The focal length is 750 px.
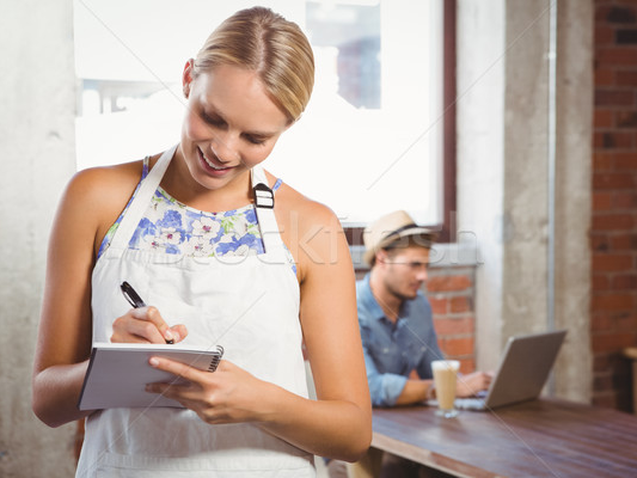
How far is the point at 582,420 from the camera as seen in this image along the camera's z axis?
6.79 feet

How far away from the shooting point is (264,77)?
107 centimetres

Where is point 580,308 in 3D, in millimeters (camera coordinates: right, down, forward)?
(1132, 303, 3226)

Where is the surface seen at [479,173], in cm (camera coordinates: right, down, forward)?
(68, -28, 315)

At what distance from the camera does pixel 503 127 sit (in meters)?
3.04

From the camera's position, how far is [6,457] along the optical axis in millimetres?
2325

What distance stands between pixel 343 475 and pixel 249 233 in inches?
72.8

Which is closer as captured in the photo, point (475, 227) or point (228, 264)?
point (228, 264)

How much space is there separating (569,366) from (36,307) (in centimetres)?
219

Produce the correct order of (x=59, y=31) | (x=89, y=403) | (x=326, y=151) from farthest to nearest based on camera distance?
(x=326, y=151) → (x=59, y=31) → (x=89, y=403)

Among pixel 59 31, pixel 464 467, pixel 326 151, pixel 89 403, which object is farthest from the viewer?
pixel 326 151

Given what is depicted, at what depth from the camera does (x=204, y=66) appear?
108 cm

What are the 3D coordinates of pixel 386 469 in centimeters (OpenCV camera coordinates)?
(20, 68, 220)

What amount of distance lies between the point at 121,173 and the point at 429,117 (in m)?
2.21

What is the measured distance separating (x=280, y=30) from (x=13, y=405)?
1.73 meters

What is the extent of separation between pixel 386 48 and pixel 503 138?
1.99ft

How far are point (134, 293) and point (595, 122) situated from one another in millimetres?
2653

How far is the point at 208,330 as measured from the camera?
1113 mm

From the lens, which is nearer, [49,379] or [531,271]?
[49,379]

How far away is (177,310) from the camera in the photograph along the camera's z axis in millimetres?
1126

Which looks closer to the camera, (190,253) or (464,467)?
(190,253)

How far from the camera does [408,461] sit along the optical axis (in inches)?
86.4

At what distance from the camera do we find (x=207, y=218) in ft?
3.89
